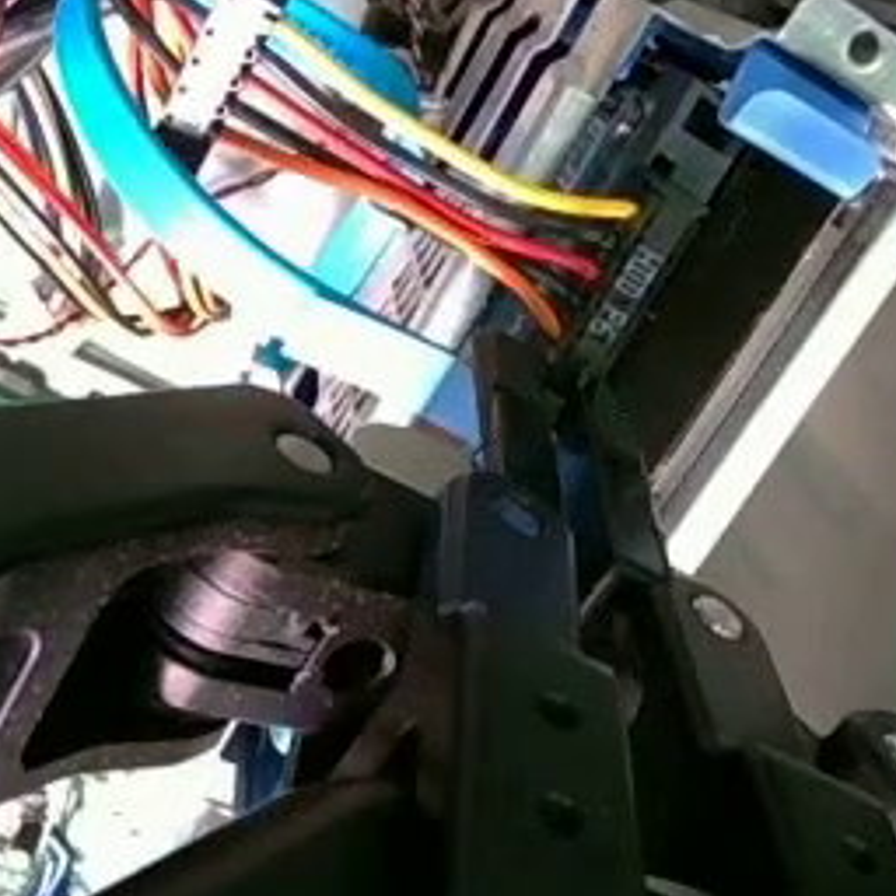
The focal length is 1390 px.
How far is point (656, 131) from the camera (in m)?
0.15
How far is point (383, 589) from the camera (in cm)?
11.3
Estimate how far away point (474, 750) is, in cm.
8.6
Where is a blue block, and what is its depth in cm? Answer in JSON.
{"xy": [789, 110], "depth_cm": 14.1}
